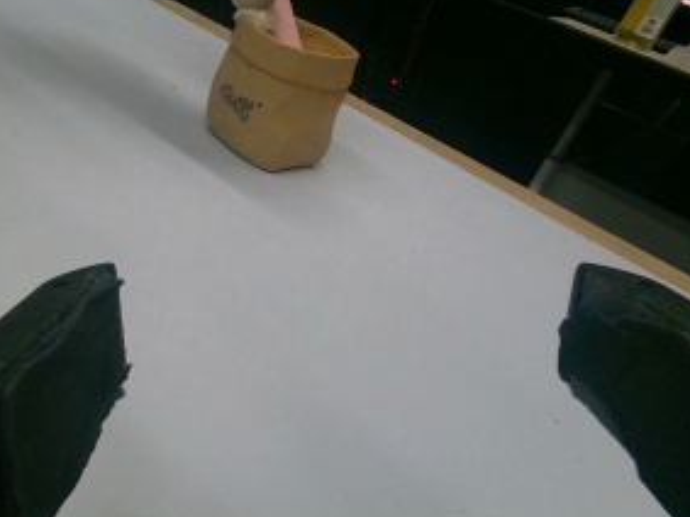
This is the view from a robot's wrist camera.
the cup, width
76 millimeters

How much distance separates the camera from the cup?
300 millimeters

